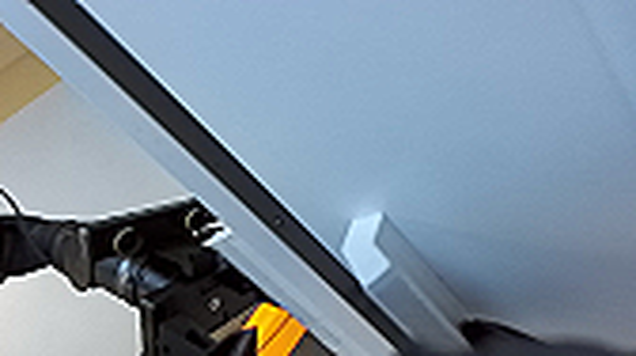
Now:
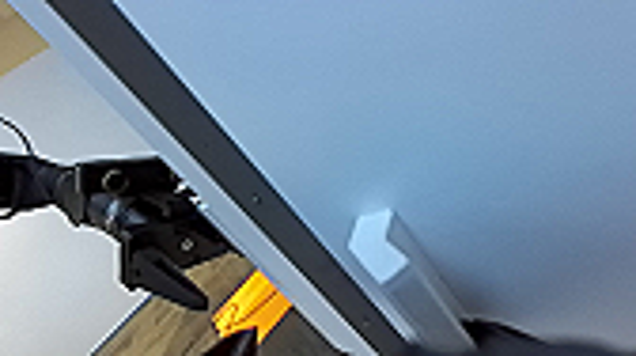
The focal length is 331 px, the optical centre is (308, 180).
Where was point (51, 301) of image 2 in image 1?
out of view
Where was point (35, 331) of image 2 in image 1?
out of view
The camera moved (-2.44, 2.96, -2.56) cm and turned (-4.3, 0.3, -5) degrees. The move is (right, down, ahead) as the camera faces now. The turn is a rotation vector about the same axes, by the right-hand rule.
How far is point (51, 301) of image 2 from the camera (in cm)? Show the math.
Match in image 1: out of view, so can't triangulate
Depth ≈ 180.4 cm
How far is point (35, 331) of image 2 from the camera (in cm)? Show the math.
Match in image 1: out of view, so can't triangulate
Depth ≈ 178.6 cm
